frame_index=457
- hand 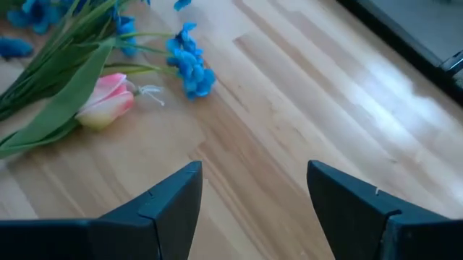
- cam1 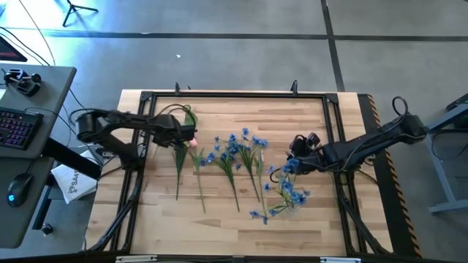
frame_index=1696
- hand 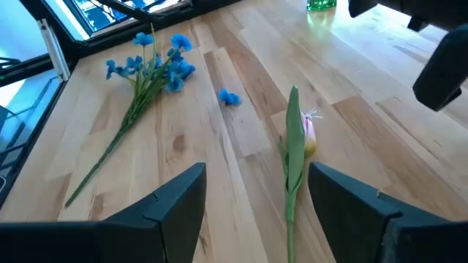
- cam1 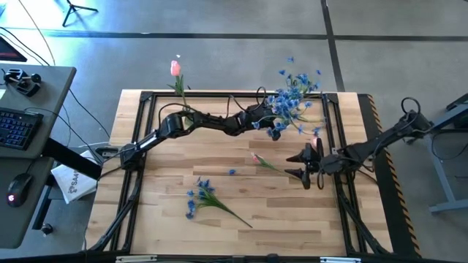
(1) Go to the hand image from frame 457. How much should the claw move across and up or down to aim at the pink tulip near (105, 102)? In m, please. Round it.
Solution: 0.11 meters to the left / 0.01 meters up
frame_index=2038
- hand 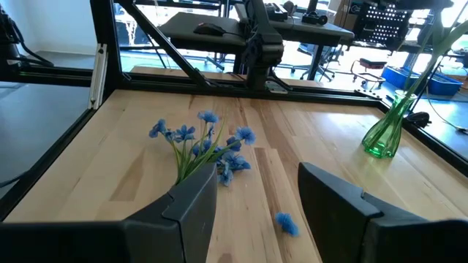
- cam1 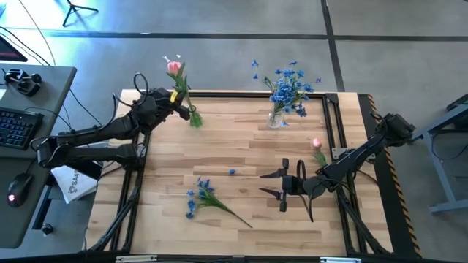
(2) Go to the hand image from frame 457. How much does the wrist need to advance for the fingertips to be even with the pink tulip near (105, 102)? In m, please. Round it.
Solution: about 0.07 meters
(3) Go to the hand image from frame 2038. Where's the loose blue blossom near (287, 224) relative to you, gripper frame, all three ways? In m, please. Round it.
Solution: 0.05 meters to the right / 0.16 meters down / 0.15 meters forward
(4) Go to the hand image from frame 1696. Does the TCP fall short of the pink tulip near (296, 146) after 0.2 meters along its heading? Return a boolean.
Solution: false
